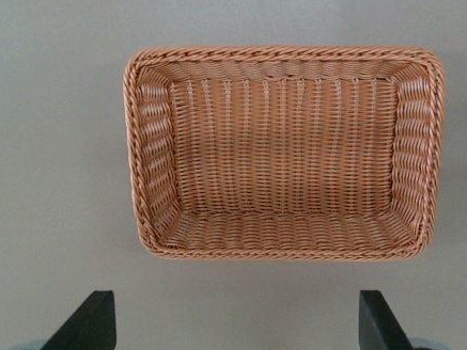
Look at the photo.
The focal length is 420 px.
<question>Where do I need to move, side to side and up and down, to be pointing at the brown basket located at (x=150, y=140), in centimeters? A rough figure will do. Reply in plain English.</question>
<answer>12 centimeters left and 4 centimeters up to line up with the brown basket located at (x=150, y=140).</answer>
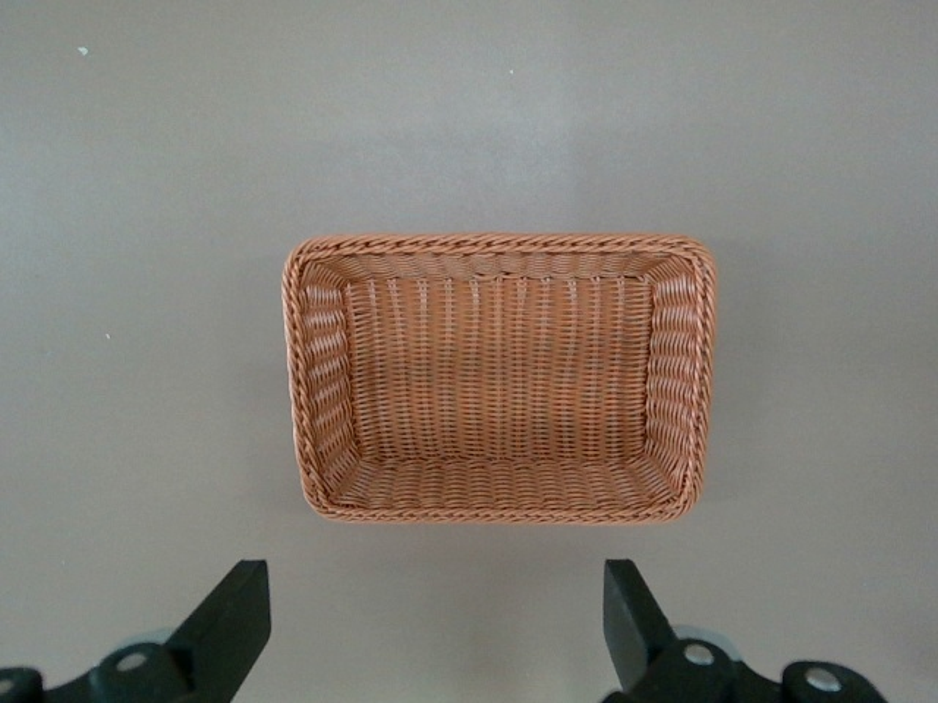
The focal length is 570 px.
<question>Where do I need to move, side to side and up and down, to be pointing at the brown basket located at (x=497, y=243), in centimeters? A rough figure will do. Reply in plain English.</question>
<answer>3 centimeters right and 13 centimeters up to line up with the brown basket.</answer>
